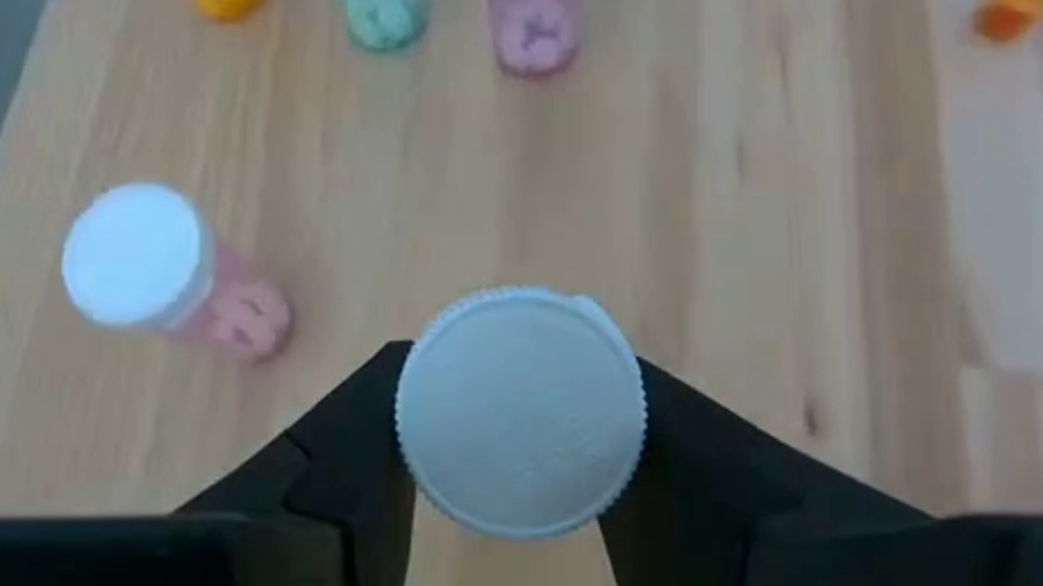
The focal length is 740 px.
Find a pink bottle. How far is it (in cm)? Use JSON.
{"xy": [155, 275], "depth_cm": 12.9}
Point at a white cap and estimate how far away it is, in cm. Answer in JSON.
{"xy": [519, 396], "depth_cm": 8.0}
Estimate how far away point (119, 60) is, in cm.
21.5
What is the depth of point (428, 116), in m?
0.197
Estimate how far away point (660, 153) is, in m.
0.188
